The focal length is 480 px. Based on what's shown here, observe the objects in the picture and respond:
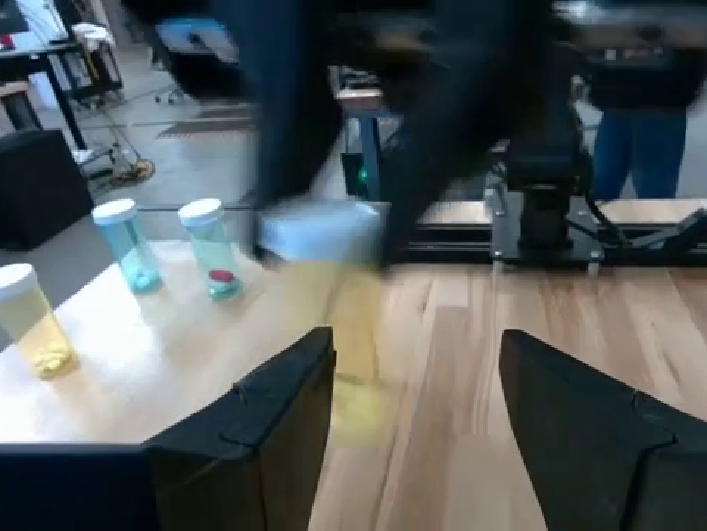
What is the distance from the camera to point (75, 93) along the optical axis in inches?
164.57

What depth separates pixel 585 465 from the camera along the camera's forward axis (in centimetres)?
7.0

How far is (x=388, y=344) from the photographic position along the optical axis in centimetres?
47.8

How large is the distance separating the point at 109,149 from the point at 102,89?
95.0cm

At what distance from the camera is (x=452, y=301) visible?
0.523m

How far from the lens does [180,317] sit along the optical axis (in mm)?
309

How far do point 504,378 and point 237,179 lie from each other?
3.461 m

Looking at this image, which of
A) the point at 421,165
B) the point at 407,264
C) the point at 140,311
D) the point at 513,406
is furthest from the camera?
the point at 407,264

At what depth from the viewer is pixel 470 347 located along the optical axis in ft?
1.494

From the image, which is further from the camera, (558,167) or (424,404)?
(558,167)

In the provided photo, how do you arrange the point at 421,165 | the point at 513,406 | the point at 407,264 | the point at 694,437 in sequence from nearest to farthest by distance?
the point at 694,437 < the point at 513,406 < the point at 421,165 < the point at 407,264

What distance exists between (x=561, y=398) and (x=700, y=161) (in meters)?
3.292

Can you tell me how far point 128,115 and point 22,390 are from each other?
533.5 cm

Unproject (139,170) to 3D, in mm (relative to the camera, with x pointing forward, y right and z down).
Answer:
(3793, -1654, -735)

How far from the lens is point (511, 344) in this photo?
0.098m

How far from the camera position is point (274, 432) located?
62 millimetres

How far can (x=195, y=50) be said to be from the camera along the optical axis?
0.565 feet

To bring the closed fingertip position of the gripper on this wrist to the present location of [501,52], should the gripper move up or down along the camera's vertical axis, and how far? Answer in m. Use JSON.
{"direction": "up", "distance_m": 0.072}

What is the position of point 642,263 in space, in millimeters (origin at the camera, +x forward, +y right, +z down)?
(522, 330, -3)

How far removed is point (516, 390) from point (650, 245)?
1.693 feet

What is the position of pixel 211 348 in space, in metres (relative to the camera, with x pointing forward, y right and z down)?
(0.278, -0.081, 0.048)

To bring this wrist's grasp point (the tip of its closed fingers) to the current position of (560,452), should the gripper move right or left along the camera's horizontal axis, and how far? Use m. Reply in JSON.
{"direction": "right", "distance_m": 0.018}

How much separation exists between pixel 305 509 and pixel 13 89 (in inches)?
166.55

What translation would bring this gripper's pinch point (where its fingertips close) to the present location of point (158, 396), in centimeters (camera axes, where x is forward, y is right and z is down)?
(14.2, -11.7, 4.7)

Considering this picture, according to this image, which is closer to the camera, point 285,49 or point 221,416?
point 221,416

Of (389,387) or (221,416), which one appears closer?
(221,416)

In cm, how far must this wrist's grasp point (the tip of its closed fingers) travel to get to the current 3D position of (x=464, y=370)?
34.1
